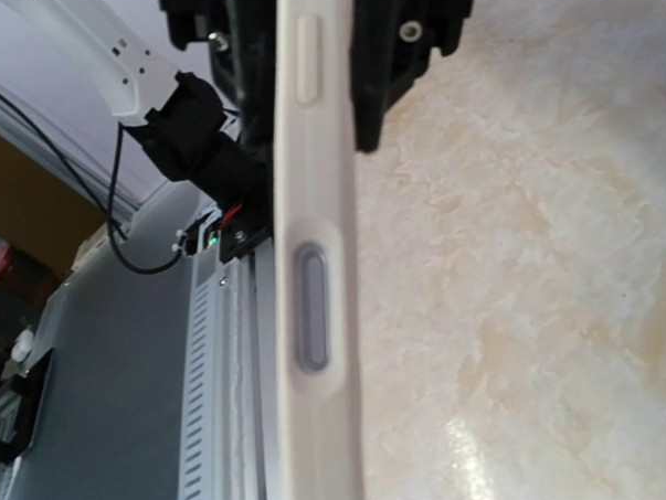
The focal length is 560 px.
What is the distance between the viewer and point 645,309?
248mm

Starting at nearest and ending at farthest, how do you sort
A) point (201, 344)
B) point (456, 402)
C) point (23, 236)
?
point (456, 402)
point (201, 344)
point (23, 236)

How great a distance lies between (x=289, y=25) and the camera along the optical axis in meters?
0.086

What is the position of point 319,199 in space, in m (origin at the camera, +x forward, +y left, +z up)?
(0.080, 0.002, 0.007)

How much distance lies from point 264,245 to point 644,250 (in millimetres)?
338

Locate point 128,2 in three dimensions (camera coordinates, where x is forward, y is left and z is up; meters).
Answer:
(0.638, 0.252, 0.306)

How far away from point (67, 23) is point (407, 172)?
11.85 inches

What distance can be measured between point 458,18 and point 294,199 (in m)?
0.122

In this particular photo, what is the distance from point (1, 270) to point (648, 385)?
0.951 meters

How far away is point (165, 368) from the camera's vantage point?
511 millimetres

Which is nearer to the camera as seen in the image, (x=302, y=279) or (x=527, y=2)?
(x=302, y=279)

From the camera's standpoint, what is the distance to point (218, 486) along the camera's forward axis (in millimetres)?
370

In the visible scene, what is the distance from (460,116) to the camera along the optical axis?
1.421ft

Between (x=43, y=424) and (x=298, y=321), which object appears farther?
(x=43, y=424)

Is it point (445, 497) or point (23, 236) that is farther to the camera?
point (23, 236)

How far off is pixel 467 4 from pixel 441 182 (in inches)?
9.41

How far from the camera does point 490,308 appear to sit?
311 mm

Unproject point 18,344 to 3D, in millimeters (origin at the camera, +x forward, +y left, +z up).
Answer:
(831, 509, -154)

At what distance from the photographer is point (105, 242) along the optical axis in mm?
858

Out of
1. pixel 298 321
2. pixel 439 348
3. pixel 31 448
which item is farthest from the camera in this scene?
pixel 31 448

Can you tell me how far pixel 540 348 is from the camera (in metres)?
0.276

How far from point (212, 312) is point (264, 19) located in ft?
1.397

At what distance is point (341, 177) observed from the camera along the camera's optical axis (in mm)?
82
